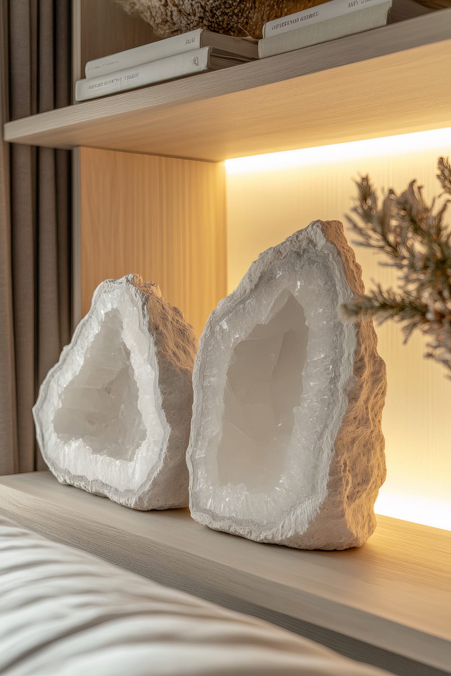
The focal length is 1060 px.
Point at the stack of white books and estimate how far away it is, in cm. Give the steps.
Position in the image: (163, 62)
Edges: (76, 82), (256, 40)
Apparent span = sqrt((256 - 76)**2 + (82 - 40)**2) = 185 px
Actual span ~ 23.0 cm
Depth = focal length * actual span / apparent span = 1060 * 23.0 / 185 = 131.8 cm
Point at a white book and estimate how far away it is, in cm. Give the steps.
Position in the image: (171, 50)
Edges: (85, 66), (256, 40)
Apparent span = sqrt((256 - 85)**2 + (66 - 40)**2) = 173 px
Actual span ~ 21.4 cm
Depth = focal length * actual span / apparent span = 1060 * 21.4 / 173 = 131.1 cm
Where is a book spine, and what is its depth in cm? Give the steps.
Position in the image: (144, 75)
Edges: (75, 93), (209, 57)
Apparent span = sqrt((209 - 75)**2 + (93 - 57)**2) = 139 px
Actual span ~ 17.5 cm
Depth = focal length * actual span / apparent span = 1060 * 17.5 / 139 = 133.5 cm
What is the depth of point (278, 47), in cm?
119.9
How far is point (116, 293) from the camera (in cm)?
147.4
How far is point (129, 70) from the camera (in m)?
1.373
